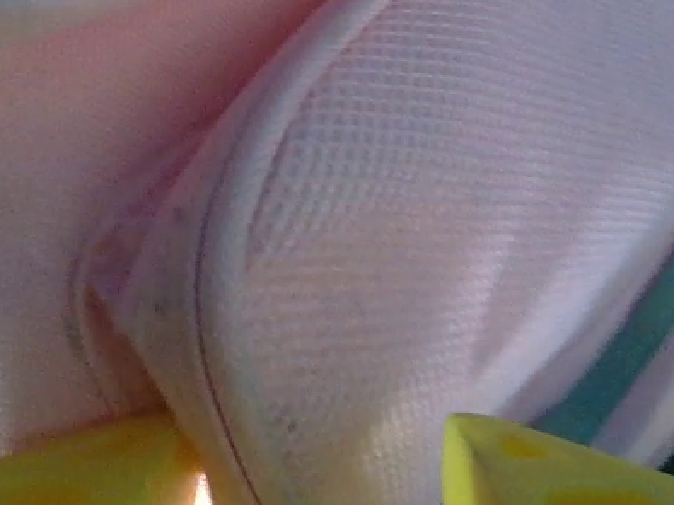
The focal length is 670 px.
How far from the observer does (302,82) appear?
8.4 cm

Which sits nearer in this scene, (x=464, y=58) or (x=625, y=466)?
(x=625, y=466)

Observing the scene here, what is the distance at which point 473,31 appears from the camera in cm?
10.2

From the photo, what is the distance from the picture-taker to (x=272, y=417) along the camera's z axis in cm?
8.4

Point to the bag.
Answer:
(446, 219)

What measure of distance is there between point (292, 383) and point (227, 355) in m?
0.011

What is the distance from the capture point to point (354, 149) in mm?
87

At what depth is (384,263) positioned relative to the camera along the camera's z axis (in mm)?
92

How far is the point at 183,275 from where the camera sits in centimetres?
7.8

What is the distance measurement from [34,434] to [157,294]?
28 millimetres

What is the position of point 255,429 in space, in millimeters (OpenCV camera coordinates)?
(-10, 21, 83)

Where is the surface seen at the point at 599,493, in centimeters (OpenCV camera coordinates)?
(2.8, 2.5, 7.3)

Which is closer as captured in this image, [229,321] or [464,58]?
[229,321]

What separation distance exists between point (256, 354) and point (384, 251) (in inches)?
0.90

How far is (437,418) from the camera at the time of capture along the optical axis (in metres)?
0.097

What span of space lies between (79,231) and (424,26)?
5.7 centimetres

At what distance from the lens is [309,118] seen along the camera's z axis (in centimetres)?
8.4
